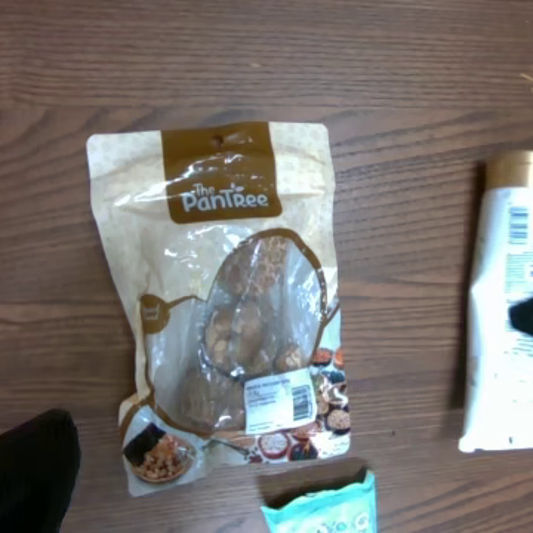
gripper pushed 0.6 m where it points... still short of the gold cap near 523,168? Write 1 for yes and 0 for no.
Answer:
0
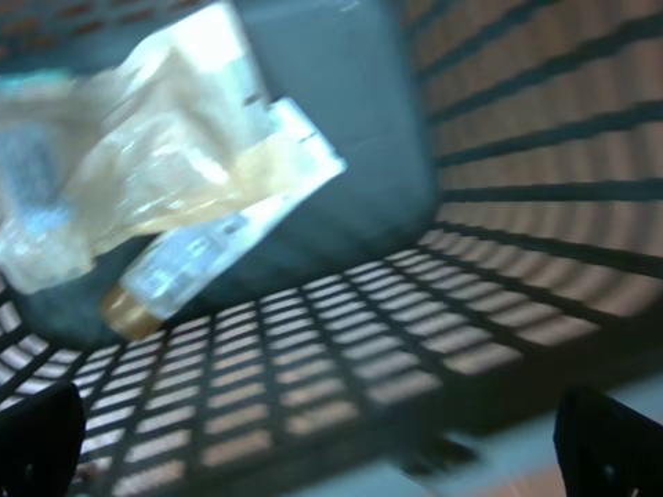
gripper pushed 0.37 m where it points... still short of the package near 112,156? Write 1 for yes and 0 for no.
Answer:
0
